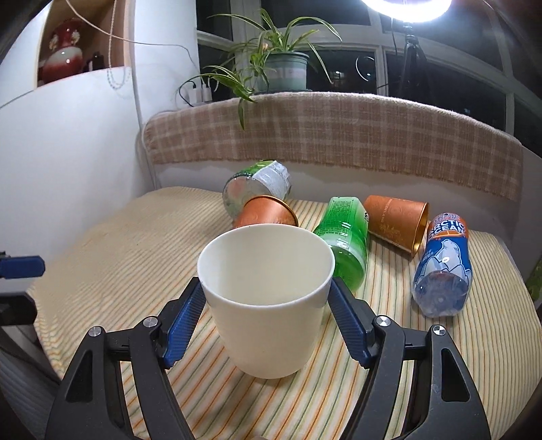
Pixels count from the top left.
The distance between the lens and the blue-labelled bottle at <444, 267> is 124 millimeters.
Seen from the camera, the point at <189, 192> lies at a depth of 452 millimeters.
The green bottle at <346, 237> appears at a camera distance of 172 millimeters.
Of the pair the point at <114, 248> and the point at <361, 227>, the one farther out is the point at <114, 248>.
